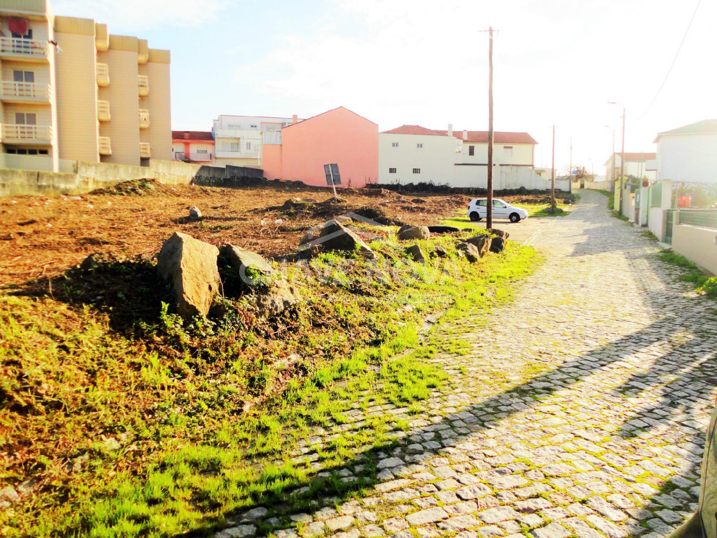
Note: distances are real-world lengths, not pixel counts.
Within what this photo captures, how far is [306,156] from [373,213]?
3142 cm

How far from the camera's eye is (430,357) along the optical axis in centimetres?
700

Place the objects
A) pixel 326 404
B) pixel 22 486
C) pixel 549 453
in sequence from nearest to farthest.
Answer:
pixel 22 486, pixel 549 453, pixel 326 404

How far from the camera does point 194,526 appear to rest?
319 cm

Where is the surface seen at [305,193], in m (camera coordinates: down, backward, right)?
(-5.02, -33.37, -3.56)

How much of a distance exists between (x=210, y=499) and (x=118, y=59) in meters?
44.5

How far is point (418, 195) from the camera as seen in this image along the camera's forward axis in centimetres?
4357

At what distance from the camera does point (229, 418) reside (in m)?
4.84

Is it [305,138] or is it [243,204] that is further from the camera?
[305,138]

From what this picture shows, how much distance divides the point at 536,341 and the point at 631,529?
457 centimetres

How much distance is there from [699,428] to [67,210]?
47.7ft

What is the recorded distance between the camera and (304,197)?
1108 inches

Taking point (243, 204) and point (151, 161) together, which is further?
point (151, 161)

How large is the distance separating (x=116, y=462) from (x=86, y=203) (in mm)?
14332

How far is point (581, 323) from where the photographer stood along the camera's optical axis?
8915 millimetres

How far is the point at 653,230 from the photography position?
2335 cm

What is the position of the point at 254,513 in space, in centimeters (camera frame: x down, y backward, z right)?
(163, -339, -70)

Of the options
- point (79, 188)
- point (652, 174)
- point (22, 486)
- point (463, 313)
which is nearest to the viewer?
point (22, 486)

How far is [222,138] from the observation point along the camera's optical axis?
216 ft

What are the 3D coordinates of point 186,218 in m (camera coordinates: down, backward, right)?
(-1.42, -13.93, -4.81)

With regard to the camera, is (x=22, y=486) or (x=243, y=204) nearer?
(x=22, y=486)

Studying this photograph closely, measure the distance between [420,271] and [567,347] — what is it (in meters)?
4.72

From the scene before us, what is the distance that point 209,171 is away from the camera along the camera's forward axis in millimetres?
35403
